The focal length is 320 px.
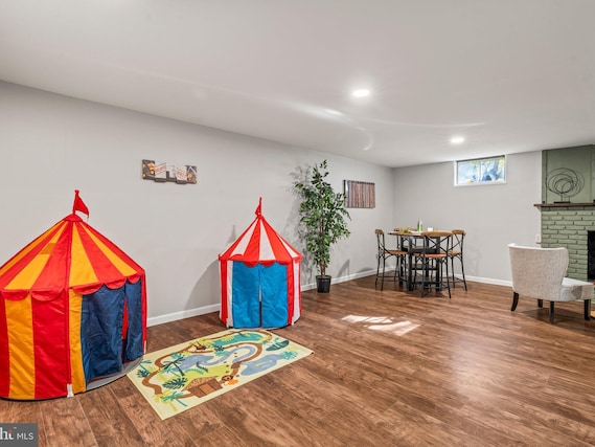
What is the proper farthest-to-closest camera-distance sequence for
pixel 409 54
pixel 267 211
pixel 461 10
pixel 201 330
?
pixel 267 211, pixel 201 330, pixel 409 54, pixel 461 10

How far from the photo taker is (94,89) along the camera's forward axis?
9.71ft

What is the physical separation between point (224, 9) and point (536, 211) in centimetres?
587

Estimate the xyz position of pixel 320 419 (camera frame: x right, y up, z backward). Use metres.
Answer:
(0.15, -1.23, -2.04)

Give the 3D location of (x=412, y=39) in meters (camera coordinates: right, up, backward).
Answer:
(0.75, 1.20, -2.10)

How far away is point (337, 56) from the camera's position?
2.33 metres

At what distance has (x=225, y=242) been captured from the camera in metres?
4.38

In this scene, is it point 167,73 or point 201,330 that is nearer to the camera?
point 167,73

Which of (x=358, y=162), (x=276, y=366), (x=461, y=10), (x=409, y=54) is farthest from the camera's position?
(x=358, y=162)

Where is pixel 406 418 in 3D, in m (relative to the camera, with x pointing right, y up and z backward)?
(0.69, -1.23, -2.04)

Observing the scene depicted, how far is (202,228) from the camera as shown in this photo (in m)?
4.15

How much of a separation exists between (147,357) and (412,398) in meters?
2.23

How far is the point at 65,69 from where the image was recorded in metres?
2.58

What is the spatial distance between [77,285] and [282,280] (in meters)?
1.96

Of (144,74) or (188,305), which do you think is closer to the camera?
(144,74)

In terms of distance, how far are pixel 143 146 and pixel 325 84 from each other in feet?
7.10

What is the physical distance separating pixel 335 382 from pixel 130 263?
1990 mm

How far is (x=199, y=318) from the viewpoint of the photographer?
3.97 meters

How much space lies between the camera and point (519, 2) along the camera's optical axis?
68.4 inches

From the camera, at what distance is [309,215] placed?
545 centimetres

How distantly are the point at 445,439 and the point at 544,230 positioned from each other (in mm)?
4934

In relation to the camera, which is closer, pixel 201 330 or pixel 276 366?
pixel 276 366

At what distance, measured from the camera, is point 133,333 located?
2742mm
